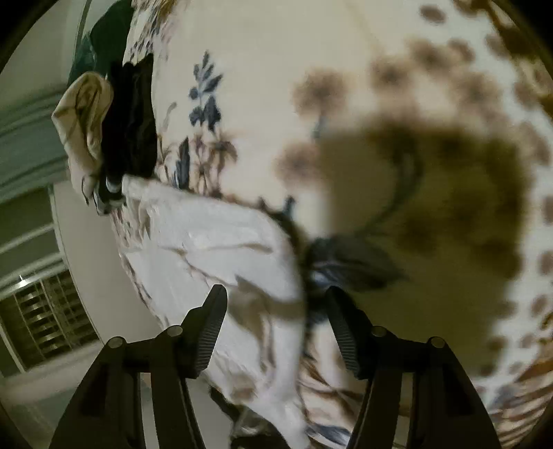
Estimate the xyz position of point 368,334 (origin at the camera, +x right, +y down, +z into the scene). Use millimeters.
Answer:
(37, 40, 72)

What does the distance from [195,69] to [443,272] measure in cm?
22.1

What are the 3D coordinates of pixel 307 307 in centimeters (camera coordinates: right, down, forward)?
(2.0, 4.6, 12.7)

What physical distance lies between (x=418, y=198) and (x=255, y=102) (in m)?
0.095

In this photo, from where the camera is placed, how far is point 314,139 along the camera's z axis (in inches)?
3.50

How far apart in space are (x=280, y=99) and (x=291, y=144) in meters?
0.025

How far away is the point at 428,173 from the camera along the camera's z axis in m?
0.062

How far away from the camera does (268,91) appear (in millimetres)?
93

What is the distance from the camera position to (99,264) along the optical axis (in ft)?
3.539

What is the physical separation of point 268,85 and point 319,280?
111mm

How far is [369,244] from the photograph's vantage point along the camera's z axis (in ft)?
0.292

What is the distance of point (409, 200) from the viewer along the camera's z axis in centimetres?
7.1

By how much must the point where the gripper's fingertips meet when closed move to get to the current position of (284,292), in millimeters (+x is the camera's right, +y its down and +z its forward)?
(4, 0, 0)

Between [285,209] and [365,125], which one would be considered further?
[285,209]

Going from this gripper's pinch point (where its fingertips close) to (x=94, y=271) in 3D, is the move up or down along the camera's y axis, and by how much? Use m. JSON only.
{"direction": "down", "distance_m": 0.220}

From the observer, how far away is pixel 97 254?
110.4 centimetres

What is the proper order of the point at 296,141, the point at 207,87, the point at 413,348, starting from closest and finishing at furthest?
the point at 413,348
the point at 296,141
the point at 207,87

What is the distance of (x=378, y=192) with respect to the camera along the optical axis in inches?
3.11

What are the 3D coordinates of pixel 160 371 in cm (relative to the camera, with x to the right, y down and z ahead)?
(-3.7, 4.5, 5.1)

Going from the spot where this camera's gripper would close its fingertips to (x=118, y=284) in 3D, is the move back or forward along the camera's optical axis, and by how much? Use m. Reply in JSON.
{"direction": "forward", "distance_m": 0.989}

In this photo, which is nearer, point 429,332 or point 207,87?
point 429,332

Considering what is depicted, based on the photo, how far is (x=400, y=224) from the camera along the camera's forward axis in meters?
0.077

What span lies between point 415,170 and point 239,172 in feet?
0.330

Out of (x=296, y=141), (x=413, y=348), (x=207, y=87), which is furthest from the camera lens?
(x=207, y=87)

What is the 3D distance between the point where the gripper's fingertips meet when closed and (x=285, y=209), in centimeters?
5.2

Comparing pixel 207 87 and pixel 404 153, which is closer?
pixel 404 153
